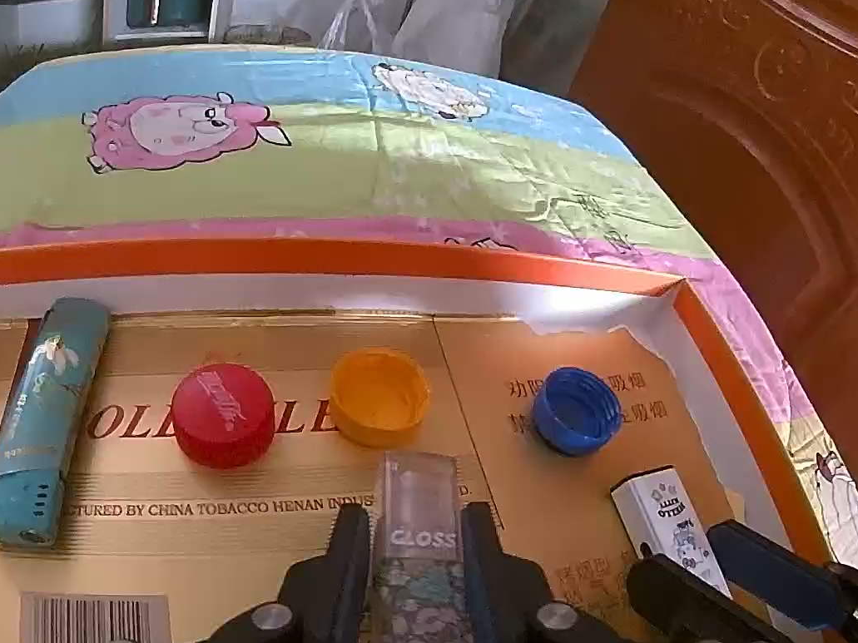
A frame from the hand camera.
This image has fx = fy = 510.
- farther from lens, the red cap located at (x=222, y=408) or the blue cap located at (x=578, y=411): the blue cap
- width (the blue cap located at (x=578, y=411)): 2.9 centimeters
